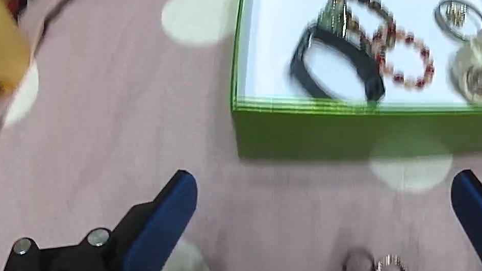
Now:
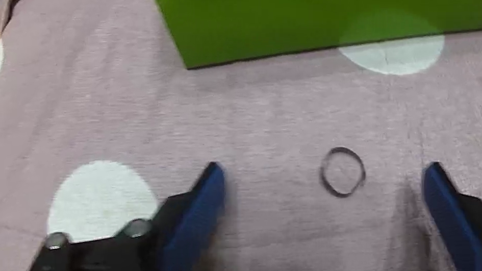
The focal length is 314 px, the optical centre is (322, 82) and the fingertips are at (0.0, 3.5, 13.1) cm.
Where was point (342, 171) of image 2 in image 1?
[358, 268]
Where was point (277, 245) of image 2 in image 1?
out of view
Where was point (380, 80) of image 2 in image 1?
[396, 195]
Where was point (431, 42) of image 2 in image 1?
[441, 161]
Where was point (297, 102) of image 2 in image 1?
[330, 207]
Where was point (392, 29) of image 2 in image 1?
[415, 152]
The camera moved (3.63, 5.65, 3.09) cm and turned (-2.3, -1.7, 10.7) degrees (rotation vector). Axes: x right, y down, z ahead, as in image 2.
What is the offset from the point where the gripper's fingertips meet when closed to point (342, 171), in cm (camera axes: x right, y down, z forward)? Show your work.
Match in image 1: (358, 268)
Lens distortion: too large to triangulate
Estimated depth: about 13.6 cm
Right of the camera = (x - centre x) * depth / focal length = (342 - 322) * 13.6 / 314 = 0.9 cm
Down from the camera = (y - centre y) * depth / focal length = (171 - 82) * 13.6 / 314 = 3.9 cm
Offset = (right, down, depth) - fingertips = (0.9, 3.9, 13.6) - (0.0, 3.5, 13.1) = (0.9, 0.4, 0.5) cm
If I closed now, would that point be between the fingertips? yes
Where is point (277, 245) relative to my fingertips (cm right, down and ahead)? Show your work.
Match in image 1: out of view, so can't triangulate
Estimated depth: about 11.6 cm
Right of the camera: about -1.9 cm
Down from the camera: about 6.7 cm
Offset = (right, down, depth) - fingertips = (-1.9, 6.7, 11.6) - (0.0, 3.5, 13.1) = (-1.9, 3.2, -1.5) cm
If I closed now, would that point be between the fingertips? no
